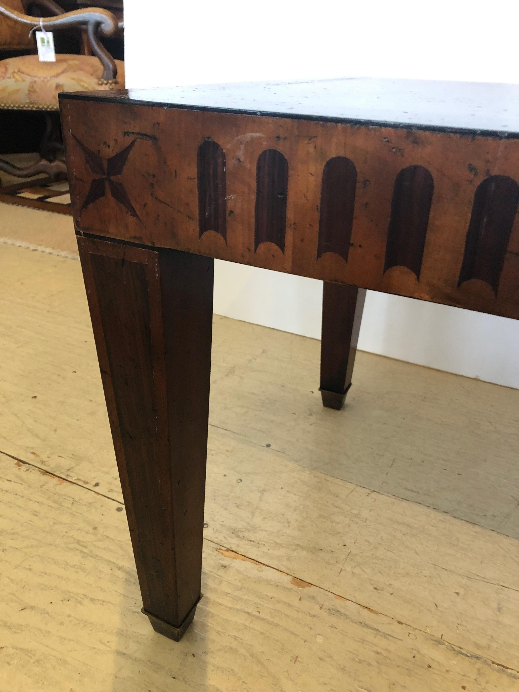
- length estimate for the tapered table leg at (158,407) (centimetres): 31.5
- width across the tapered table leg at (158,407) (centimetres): 8.0
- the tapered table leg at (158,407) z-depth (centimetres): 61.3
